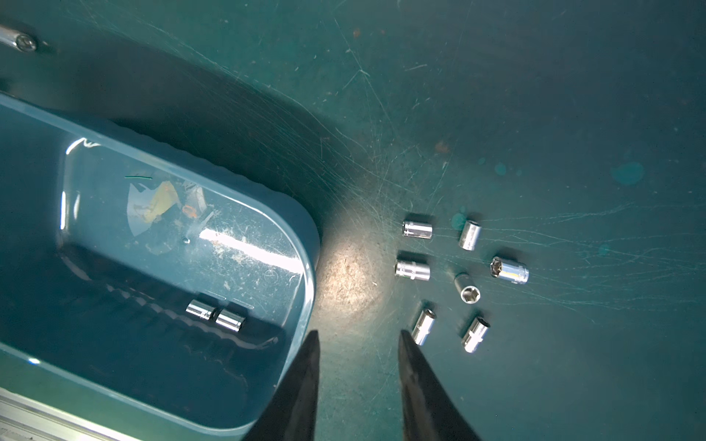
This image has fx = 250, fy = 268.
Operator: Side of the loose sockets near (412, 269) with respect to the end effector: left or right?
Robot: right
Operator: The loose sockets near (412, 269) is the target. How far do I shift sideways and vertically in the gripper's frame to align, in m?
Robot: right by 0.042 / down by 0.035
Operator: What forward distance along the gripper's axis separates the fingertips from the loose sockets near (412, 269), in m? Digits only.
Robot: 0.093
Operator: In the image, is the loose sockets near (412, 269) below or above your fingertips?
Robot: above
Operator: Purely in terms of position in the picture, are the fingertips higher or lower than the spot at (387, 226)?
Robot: lower
